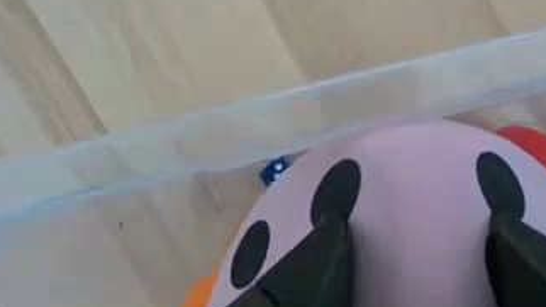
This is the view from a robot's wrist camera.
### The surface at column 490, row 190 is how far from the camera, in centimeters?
The depth is 10.2 cm.

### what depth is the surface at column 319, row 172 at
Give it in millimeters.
I'd estimate 126 mm.

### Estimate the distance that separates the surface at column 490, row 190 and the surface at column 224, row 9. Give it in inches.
About 7.5 in apart.

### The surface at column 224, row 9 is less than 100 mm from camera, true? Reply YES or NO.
NO.

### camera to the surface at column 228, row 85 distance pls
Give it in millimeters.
268 mm or so.

